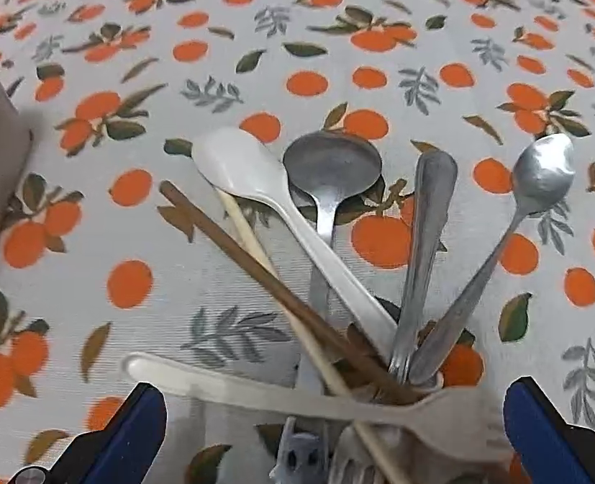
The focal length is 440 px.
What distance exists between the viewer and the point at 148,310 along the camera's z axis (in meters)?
0.17

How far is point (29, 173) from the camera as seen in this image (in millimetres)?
204

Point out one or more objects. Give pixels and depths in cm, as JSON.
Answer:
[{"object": "white fork", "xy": [307, 400], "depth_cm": 14.8}]

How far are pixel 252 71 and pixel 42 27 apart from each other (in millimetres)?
202

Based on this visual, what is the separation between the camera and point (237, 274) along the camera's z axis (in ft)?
0.57

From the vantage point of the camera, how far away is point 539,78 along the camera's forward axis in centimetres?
23.7

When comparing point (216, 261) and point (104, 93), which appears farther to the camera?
point (104, 93)

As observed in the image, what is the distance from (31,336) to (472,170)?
21.3cm

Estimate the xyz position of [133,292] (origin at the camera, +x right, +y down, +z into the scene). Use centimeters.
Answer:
(-6.7, 2.0, 17.0)

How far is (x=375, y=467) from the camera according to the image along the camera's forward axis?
0.445ft

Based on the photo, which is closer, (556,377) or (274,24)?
(556,377)

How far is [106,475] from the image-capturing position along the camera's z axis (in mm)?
78

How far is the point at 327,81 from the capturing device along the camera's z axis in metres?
0.23

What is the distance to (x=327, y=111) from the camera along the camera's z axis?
217mm

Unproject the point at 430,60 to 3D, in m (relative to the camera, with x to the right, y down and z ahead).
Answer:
(0.077, -0.110, 0.240)

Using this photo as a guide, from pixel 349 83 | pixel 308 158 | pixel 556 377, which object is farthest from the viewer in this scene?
pixel 349 83

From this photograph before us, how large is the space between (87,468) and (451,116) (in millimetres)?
219

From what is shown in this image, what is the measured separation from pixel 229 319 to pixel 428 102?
0.498 feet
